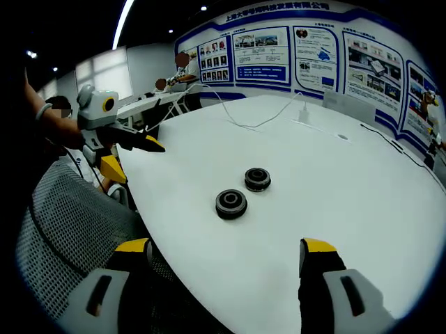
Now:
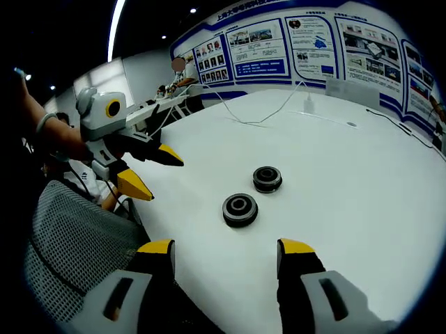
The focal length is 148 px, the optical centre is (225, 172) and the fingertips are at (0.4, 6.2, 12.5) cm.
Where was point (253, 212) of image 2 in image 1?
[243, 207]
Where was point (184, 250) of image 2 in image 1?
[176, 235]
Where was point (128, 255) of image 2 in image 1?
[123, 237]
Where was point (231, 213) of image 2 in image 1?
[223, 205]
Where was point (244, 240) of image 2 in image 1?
[234, 231]
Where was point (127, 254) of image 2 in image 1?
[122, 236]
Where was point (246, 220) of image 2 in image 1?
[236, 213]
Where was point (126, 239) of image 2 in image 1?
[121, 222]
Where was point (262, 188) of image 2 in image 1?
[252, 187]
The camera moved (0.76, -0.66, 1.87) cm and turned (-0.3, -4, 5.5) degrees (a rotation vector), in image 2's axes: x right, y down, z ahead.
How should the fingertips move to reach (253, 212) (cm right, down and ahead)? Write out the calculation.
Same point in image 1: (243, 207)
Lens distortion: small
With the camera's turn undone = (243, 207) rotated by (0.3, 4, -5.5) degrees = (257, 204)
Parallax in y = 204 - 212 = -8 px, too small to triangulate
Estimated depth ≈ 16.9 cm
Right of the camera ≈ 3.3 cm
Down from the camera ≈ 4.8 cm
Offset = (right, down, depth) - fingertips = (3.3, 4.8, 16.9) - (0.4, 6.2, 12.5) = (2.9, -1.4, 4.4) cm
Would closing now pinch that exact spot? no
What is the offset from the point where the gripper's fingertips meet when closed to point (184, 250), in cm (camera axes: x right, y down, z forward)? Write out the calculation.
Same point in image 1: (176, 235)
Lens distortion: too large to triangulate
Estimated depth ≈ 15.7 cm
Right of the camera ≈ -5.0 cm
Down from the camera ≈ 9.5 cm
Offset = (right, down, depth) - fingertips = (-5.0, 9.5, 15.7) - (0.4, 6.2, 12.5) = (-5.4, 3.3, 3.2) cm
Would closing now pinch that exact spot? no
